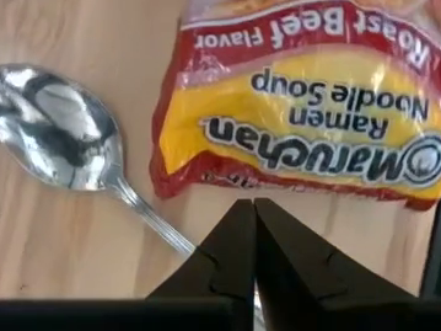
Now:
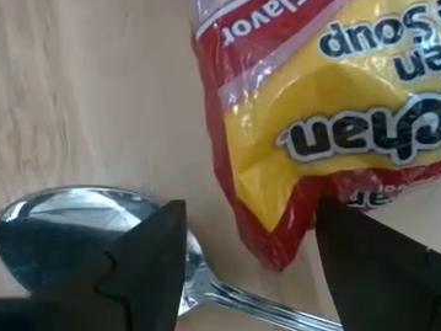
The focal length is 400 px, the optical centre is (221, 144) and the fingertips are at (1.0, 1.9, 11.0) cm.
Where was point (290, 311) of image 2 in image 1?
[165, 224]
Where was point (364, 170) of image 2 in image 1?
[244, 163]
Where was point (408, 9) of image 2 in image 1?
[315, 81]
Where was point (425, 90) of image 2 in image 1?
[299, 134]
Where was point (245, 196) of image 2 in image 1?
[164, 144]
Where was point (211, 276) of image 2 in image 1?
[121, 175]
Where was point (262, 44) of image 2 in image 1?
[218, 58]
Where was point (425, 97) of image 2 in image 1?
[297, 138]
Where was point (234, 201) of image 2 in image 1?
[155, 143]
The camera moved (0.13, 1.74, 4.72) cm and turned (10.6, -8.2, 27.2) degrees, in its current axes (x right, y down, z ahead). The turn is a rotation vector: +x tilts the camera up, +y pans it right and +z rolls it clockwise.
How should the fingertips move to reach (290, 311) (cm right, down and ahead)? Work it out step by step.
In image 1: (165, 224)
Lens distortion: small
Without the rotation = (165, 224) rotated by (-10.6, 8.2, -27.2) degrees = (282, 306)
Shift in x = 282 - 290 = -8 px, too small to triangulate
Depth ≈ 12.3 cm
Right of the camera = (x - centre x) · depth / focal length = (290 - 221) · 12.3 / 400 = 2.1 cm
Down from the camera = (y - centre y) · depth / focal length = (311 - 144) · 12.3 / 400 = 5.1 cm
From the fingertips = (right, down, depth) - fingertips = (2.1, 5.1, 12.3) - (1.0, 1.9, 11.0) = (1.1, 3.2, 1.3) cm
If I closed now, would that point be between the fingertips? no
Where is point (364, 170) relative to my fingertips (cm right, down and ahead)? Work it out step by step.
In image 1: (244, 163)
Lens distortion: small
Without the rotation = (244, 163) rotated by (-10.6, 8.2, -27.2) degrees = (326, 210)
Shift in y = 210 - 170 = 40 px
Pixels from centre = 210 - 144 = 66 px
Depth = (focal length · move down - pixels from centre · move ahead) / shift = (400 · 1.74 - 66 · 4.72) / 40 = (696 - 311.52) / 40 = 384.48 / 40 = 9.6 cm
Right of the camera = (x - centre x) · depth / focal length = (364 - 221) · 9.6 / 400 = 3.4 cm
Down from the camera = (y - centre y) · depth / focal length = (170 - 144) · 9.6 / 400 = 0.6 cm
From the fingertips = (right, down, depth) - fingertips = (3.4, 0.6, 9.6) - (1.0, 1.9, 11.0) = (2.4, -1.3, -1.4) cm
If I closed now, would that point be between the fingertips? maybe
